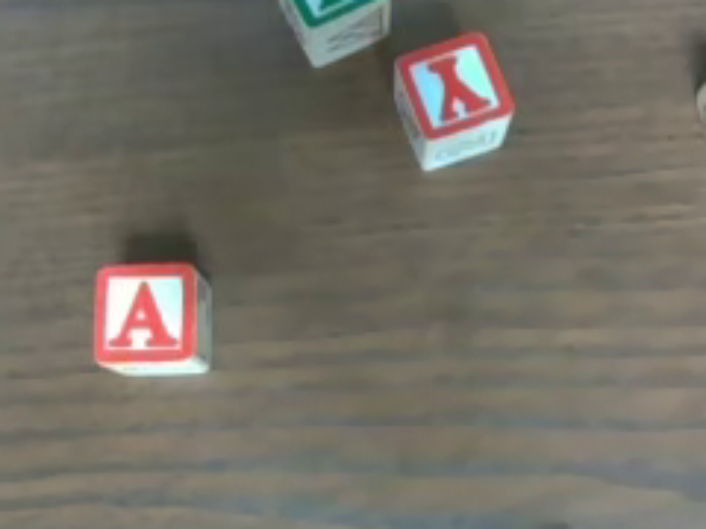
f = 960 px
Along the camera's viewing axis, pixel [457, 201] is 32.6 centimetres out.
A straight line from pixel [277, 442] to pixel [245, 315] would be 4.3 centimetres long.
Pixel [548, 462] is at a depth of 30.6 centimetres.
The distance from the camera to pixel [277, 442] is 31.0 centimetres.
